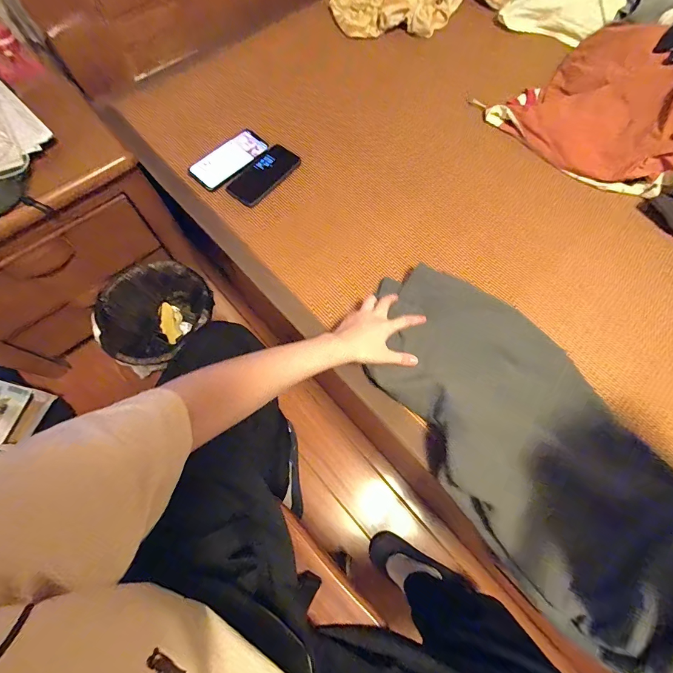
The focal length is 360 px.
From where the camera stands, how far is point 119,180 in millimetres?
706

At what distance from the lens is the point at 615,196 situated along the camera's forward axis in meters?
0.73

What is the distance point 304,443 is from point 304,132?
758mm

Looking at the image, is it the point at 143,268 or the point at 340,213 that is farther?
the point at 143,268

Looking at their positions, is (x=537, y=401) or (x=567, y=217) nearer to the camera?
(x=537, y=401)

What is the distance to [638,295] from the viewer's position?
26.01 inches

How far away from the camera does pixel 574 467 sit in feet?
1.66

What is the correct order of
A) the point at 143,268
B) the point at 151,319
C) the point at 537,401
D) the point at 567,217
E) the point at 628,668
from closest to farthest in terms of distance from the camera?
the point at 628,668
the point at 537,401
the point at 567,217
the point at 143,268
the point at 151,319

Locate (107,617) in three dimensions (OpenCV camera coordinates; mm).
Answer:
(-132, 162, 207)

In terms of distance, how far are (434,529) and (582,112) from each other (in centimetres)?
97.9

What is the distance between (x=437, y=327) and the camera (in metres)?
0.61

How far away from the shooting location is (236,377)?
384mm

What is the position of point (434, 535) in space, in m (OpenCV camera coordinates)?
(0.243, 0.495, 0.892)

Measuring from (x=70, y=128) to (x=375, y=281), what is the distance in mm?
623

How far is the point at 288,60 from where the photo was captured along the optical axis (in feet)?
3.29

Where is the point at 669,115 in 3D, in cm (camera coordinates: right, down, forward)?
(59.7, -39.6, 64.3)

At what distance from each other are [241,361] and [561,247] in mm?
651

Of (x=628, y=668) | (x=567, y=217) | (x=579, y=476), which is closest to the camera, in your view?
(x=628, y=668)

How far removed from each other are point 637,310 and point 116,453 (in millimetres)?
815

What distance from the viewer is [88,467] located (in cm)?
23.0

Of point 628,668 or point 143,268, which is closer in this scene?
point 628,668

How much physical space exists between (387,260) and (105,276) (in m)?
0.66

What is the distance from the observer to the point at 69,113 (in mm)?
652
